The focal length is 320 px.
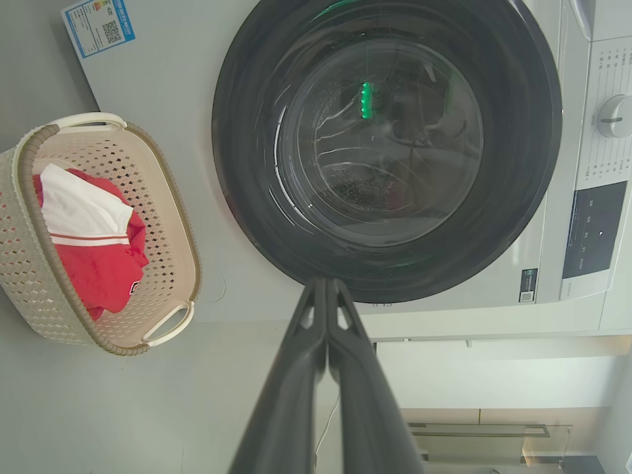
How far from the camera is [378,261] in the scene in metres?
0.54

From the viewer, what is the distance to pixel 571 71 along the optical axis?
0.44 meters

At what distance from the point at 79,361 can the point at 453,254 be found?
2.036ft

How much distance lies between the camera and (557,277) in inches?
22.31

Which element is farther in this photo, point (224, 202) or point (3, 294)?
point (224, 202)

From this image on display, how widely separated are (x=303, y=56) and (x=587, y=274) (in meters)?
0.62

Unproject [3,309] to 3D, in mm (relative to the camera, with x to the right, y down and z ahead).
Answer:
(-389, 90, 386)

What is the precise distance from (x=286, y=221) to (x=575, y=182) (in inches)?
18.29

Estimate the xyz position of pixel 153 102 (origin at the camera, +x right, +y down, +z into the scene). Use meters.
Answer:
(-0.244, -0.203, 0.492)

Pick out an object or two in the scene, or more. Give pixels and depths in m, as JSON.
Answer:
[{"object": "door", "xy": [517, 165], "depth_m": 0.453}]

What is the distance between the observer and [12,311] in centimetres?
39.6

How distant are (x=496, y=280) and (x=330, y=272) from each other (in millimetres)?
301

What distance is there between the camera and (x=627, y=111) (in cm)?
45.6

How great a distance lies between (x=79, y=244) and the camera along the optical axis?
400mm

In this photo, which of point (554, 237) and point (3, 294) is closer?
point (3, 294)

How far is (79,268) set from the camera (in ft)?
1.31

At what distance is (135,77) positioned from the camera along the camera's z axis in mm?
483
